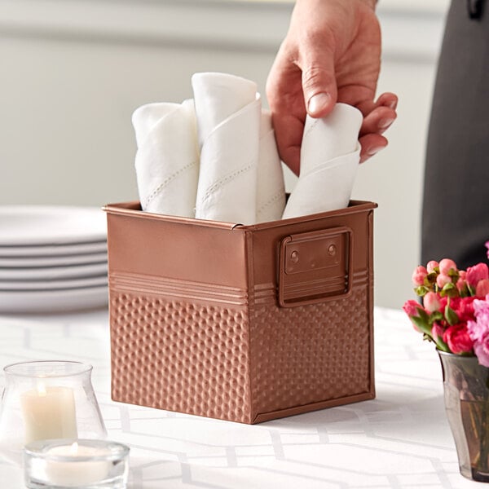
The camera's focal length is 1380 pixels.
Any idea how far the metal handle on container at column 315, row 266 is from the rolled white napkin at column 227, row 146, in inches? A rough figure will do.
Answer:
Approx. 4 inches
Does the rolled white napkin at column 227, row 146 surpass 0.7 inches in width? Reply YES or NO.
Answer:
YES
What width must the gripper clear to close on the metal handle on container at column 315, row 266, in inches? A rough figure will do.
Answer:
Approx. 2 inches
